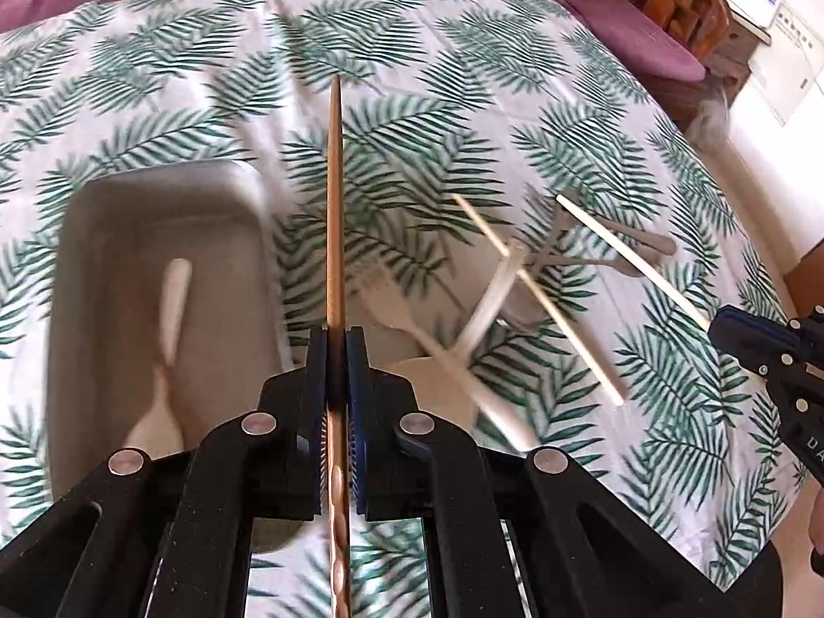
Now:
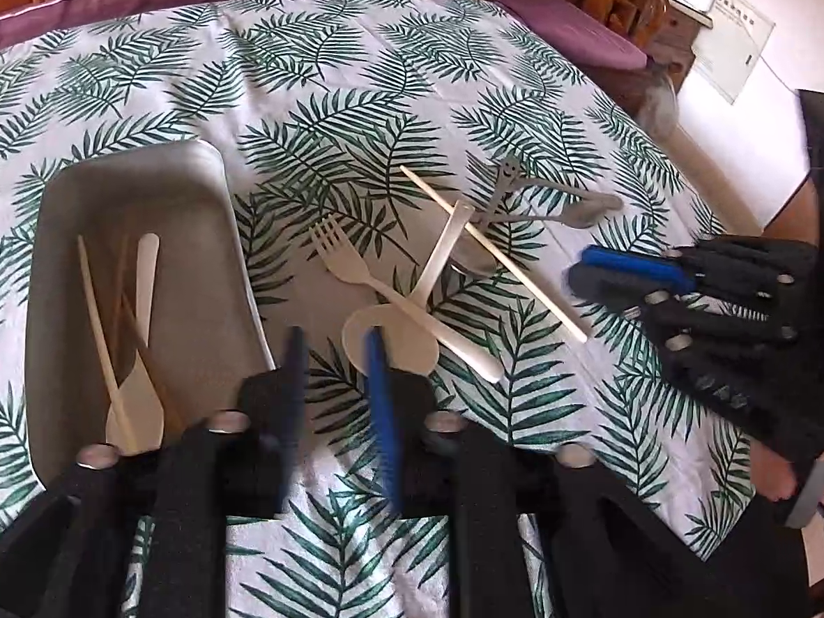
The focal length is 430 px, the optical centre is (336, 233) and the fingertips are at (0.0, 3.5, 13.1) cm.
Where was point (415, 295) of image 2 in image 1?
[457, 348]
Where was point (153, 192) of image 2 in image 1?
[184, 210]
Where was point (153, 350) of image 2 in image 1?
[177, 387]
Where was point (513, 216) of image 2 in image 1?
[566, 258]
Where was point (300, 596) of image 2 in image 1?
out of view
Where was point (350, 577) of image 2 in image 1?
out of view
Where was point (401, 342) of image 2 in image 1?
[436, 399]
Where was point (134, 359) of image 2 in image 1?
[157, 394]
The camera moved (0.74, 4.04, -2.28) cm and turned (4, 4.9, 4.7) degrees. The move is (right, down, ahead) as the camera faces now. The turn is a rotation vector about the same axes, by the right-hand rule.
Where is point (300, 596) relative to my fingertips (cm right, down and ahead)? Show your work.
In image 1: out of view, so can't triangulate
Estimated depth ≈ 15.1 cm
Right of the camera ≈ -1.7 cm
Down from the camera ≈ 17.4 cm
From the fingertips = (right, down, depth) - fingertips = (-1.7, 17.4, 15.1) - (0.0, 3.5, 13.1) = (-1.7, 13.9, 2.0) cm
If I closed now, would that point be between the fingertips? no
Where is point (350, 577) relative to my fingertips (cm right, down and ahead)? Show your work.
In image 1: out of view, so can't triangulate
Estimated depth ≈ 16.0 cm
Right of the camera ≈ 0.7 cm
Down from the camera ≈ 16.7 cm
From the fingertips = (right, down, depth) - fingertips = (0.7, 16.7, 16.0) - (0.0, 3.5, 13.1) = (0.7, 13.2, 2.9) cm
If I closed now, would that point be between the fingertips? no
